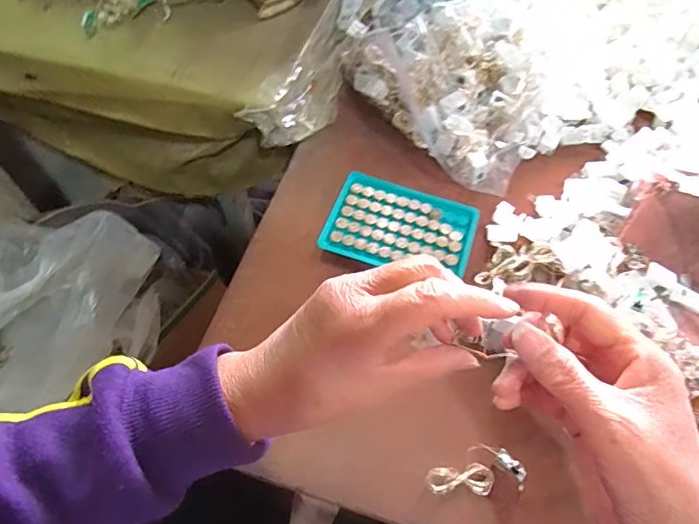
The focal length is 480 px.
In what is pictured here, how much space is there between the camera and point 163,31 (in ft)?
1.85

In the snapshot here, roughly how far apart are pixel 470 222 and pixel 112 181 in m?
0.94

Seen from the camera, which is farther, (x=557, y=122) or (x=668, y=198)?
(x=557, y=122)

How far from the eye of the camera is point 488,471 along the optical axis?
344 millimetres

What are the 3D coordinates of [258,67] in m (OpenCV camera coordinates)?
(-0.096, -0.206, 0.514)

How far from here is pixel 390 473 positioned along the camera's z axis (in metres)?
0.35

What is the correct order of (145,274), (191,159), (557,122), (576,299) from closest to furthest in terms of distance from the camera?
(576,299)
(557,122)
(191,159)
(145,274)

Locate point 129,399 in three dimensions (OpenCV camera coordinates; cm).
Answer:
(-11.2, 7.0, 24.5)

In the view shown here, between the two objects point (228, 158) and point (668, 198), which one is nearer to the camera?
point (668, 198)

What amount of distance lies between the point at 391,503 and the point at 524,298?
0.18 meters

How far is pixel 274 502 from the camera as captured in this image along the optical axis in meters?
0.56

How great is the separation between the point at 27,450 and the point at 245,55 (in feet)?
1.40

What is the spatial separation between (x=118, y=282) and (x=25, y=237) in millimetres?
239

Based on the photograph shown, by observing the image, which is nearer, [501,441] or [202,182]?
[501,441]

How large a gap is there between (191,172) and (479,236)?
0.36m

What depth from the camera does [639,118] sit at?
545 millimetres

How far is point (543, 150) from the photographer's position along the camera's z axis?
1.703 ft

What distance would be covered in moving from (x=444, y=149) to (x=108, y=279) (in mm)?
415

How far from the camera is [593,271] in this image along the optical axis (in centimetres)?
39.6

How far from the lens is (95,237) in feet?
2.11

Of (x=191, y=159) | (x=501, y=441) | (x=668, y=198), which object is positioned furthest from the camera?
(x=191, y=159)

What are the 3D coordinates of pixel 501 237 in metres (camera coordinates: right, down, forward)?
(0.139, -0.023, 0.444)

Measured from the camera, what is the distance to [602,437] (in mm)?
207
